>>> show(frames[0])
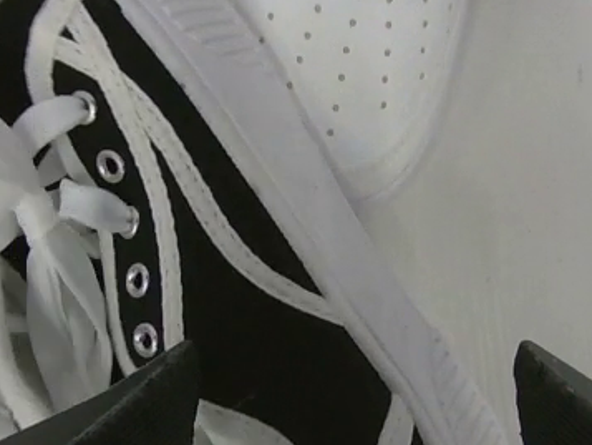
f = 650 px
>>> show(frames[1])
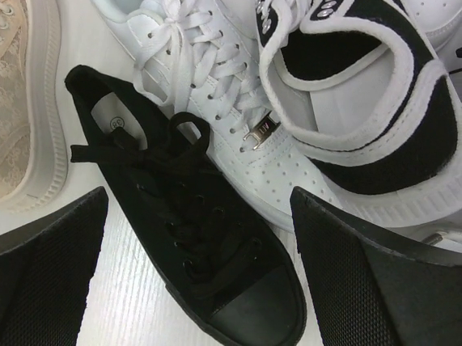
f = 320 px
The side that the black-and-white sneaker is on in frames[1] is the right.
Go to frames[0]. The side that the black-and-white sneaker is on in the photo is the left.
